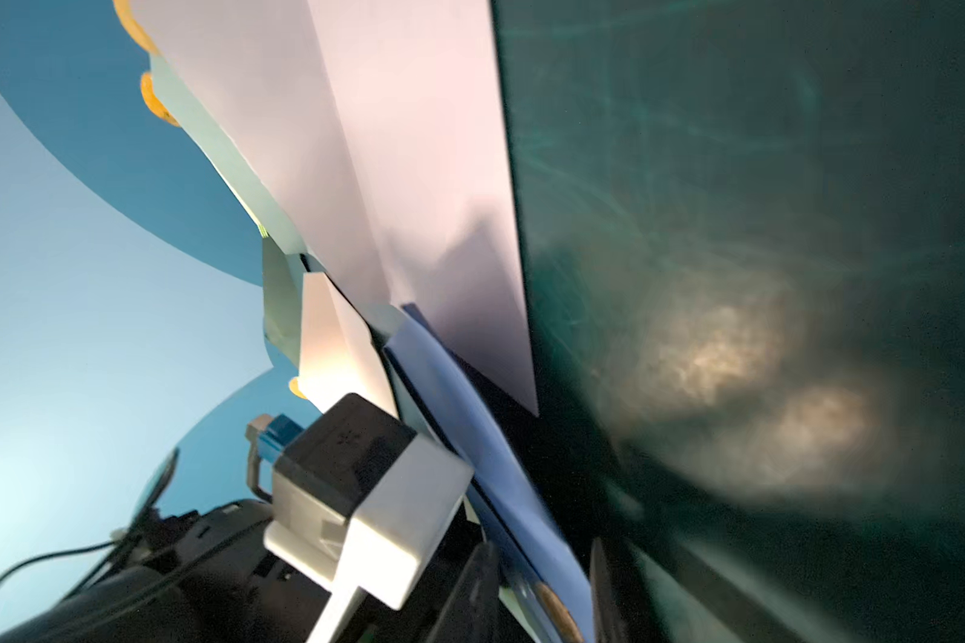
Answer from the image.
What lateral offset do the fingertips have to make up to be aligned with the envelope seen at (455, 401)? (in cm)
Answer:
2.7 left
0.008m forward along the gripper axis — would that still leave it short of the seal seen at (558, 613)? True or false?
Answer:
true
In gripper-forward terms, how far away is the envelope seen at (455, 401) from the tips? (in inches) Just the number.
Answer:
1.9
